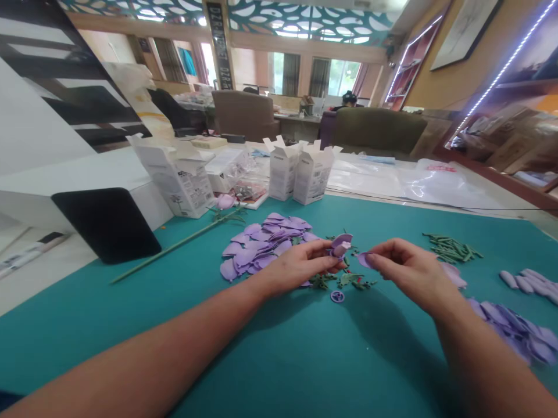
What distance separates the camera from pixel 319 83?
5.106m

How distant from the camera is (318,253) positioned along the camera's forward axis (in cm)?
28.2

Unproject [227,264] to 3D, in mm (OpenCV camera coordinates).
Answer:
(-92, 136, 357)

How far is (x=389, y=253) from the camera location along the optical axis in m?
0.241

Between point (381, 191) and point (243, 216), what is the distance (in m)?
0.508

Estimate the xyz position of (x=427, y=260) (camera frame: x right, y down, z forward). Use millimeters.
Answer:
(174, 81, 188)

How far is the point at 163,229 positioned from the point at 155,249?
89 mm

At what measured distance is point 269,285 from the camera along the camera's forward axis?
8.77 inches

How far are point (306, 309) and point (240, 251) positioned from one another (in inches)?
7.01

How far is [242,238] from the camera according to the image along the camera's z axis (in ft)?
1.394

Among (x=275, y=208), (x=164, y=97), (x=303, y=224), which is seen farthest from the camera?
(x=164, y=97)

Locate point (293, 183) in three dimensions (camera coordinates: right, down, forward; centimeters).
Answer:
(4.6, -9.8, 53.9)

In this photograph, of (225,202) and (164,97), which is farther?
(164,97)

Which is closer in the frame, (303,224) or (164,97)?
(303,224)

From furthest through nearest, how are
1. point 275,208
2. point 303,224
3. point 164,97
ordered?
point 164,97, point 275,208, point 303,224

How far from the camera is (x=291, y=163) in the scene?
0.472 m

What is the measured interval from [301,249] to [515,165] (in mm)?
1123

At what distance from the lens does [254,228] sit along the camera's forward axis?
45.3 cm

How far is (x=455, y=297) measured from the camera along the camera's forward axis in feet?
0.519

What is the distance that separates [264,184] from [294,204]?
5.27 inches

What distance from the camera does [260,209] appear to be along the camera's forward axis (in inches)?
21.19

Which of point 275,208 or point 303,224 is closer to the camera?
point 303,224

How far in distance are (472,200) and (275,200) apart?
0.768 meters
